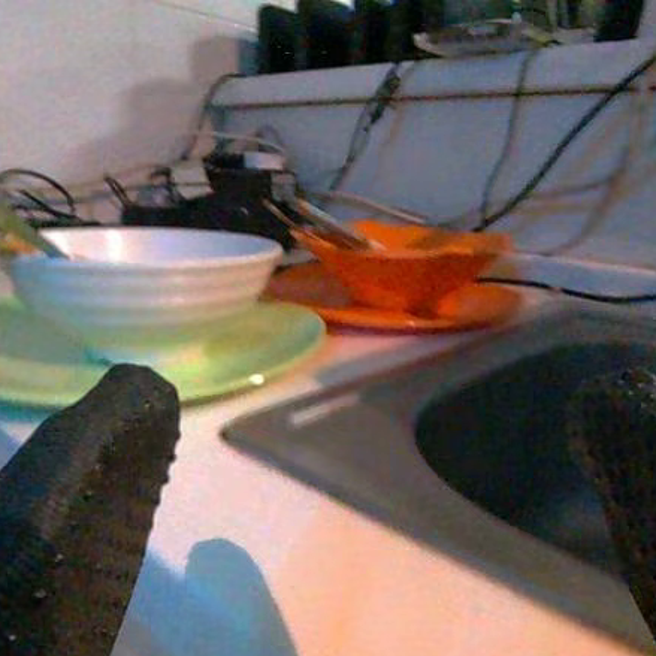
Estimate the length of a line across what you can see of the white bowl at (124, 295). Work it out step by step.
Real size ~ 12.1 cm
Edges: (17, 295), (259, 295)
Size in the image = 259 - 17 = 242 px
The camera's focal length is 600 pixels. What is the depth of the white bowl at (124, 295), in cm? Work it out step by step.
Distance = focal length * real size / size in the image = 600 * 12.1 / 242 = 30.0 cm
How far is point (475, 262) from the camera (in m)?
0.470
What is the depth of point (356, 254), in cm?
45.9
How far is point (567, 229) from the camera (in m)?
0.611
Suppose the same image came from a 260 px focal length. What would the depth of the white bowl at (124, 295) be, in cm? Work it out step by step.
Distance = focal length * real size / size in the image = 260 * 12.1 / 242 = 13.0 cm
